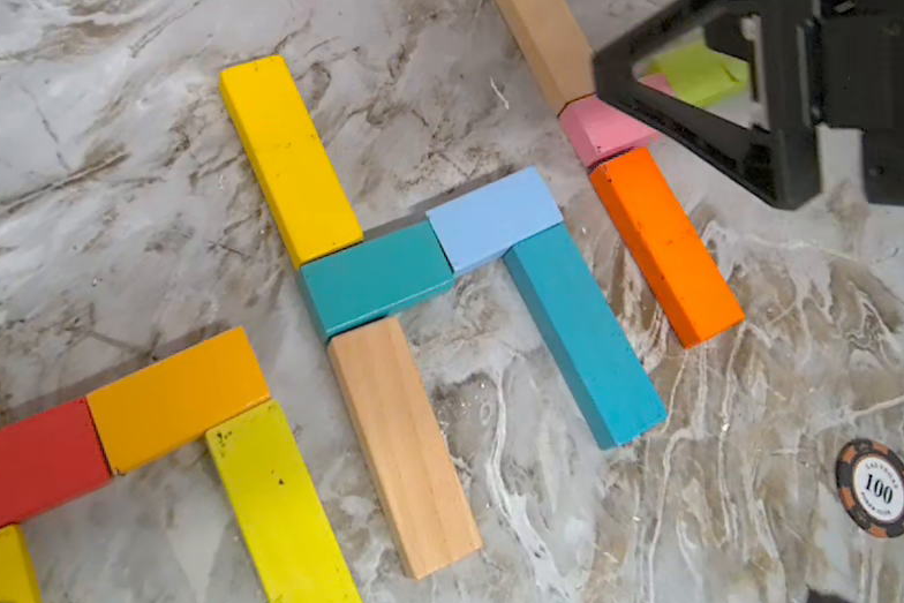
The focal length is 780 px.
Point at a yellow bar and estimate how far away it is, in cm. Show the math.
Pixel: (291, 541)
Opposite edges: (252, 559), (331, 529)
Size in pixels = sqrt((331 - 252)^2 + (559 - 529)^2) = 85 px
Real size: about 2.9 cm
Distance = focal length * real size / size in pixels = 780 * 2.9 / 85 = 26.6 cm
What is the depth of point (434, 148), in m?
0.370
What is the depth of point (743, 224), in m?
0.397
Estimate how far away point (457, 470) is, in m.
0.315
